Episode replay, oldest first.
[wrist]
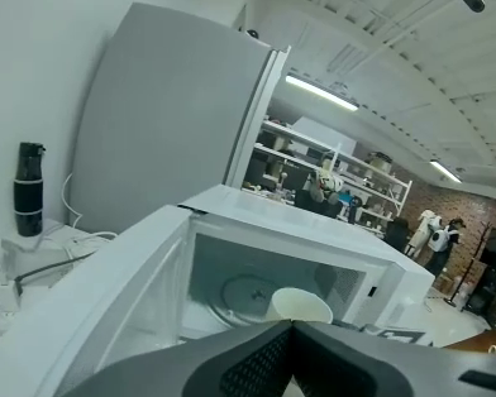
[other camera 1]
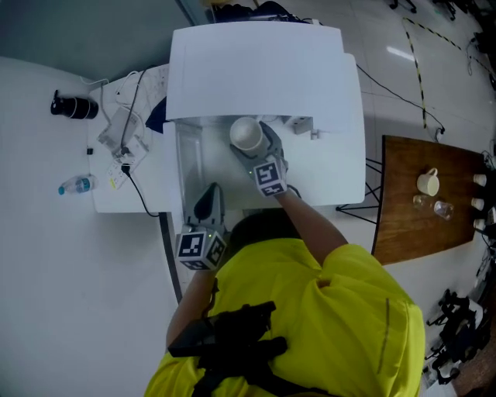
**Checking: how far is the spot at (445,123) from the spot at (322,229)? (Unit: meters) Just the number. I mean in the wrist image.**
3.69

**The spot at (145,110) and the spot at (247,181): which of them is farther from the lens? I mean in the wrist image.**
spot at (247,181)

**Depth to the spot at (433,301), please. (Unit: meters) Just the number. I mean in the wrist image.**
2.17

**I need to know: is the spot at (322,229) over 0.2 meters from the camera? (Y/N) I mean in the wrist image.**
Y

